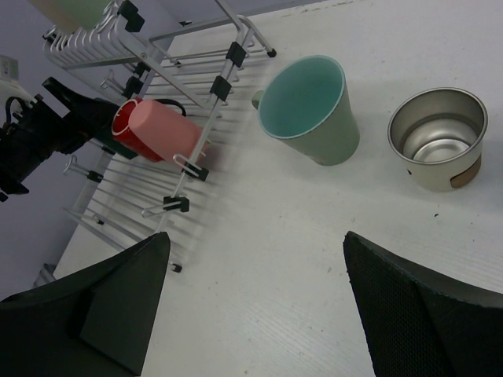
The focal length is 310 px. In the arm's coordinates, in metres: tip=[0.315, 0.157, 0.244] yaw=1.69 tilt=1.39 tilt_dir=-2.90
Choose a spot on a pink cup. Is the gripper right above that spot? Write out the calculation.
Pink cup: pixel (170, 133)
Spot straight below the gripper: (381, 295)
Offset right in the picture ≈ -0.230 m
Offset up in the picture ≈ 0.233 m
Picture right, in the arm's axes = (cos(yaw), sin(yaw)) = (cos(1.69), sin(1.69)) = (-0.119, 0.993)
Picture up, in the arm's axes = (-sin(yaw), cos(yaw)) = (-0.993, -0.119)
Move = offset right × picture right + offset up × picture up = -0.230 × (-0.119, 0.993) + 0.233 × (-0.993, -0.119) = (-0.204, -0.256) m
New position = tip + move = (0.315, 0.157) + (-0.204, -0.256) = (0.111, -0.099) m
Length of the move = √((-0.204)² + (-0.256)²) = 0.327 m
Lined up (within 0.02 m)? 0.327 ≥ 0.02, so no
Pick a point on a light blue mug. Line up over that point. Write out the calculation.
Light blue mug: pixel (304, 107)
Spot straight below the gripper: (381, 295)
Offset right in the picture ≈ -0.043 m
Offset up in the picture ≈ 0.233 m
Picture right, in the arm's axes = (cos(yaw), sin(yaw)) = (cos(1.69), sin(1.69)) = (-0.119, 0.993)
Picture up, in the arm's axes = (-sin(yaw), cos(yaw)) = (-0.993, -0.119)
Move = offset right × picture right + offset up × picture up = -0.043 × (-0.119, 0.993) + 0.233 × (-0.993, -0.119) = (-0.226, -0.070) m
New position = tip + move = (0.315, 0.157) + (-0.226, -0.070) = (0.089, 0.087) m
Length of the move = √((-0.226)² + (-0.070)²) = 0.237 m
Lined up to begin with (within 0.02 m)? 0.237 ≥ 0.02, so no
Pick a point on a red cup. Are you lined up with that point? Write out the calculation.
Red cup: pixel (122, 133)
Spot straight below the gripper: (381, 295)
Offset right in the picture ≈ -0.322 m
Offset up in the picture ≈ 0.260 m
Picture right, in the arm's axes = (cos(yaw), sin(yaw)) = (cos(1.69), sin(1.69)) = (-0.119, 0.993)
Picture up, in the arm's axes = (-sin(yaw), cos(yaw)) = (-0.993, -0.119)
Move = offset right × picture right + offset up × picture up = -0.322 × (-0.119, 0.993) + 0.260 × (-0.993, -0.119) = (-0.220, -0.351) m
New position = tip + move = (0.315, 0.157) + (-0.220, -0.351) = (0.095, -0.194) m
Length of the move = √((-0.220)² + (-0.351)²) = 0.414 m
Lined up (within 0.02 m)? 0.414 ≥ 0.02, so no
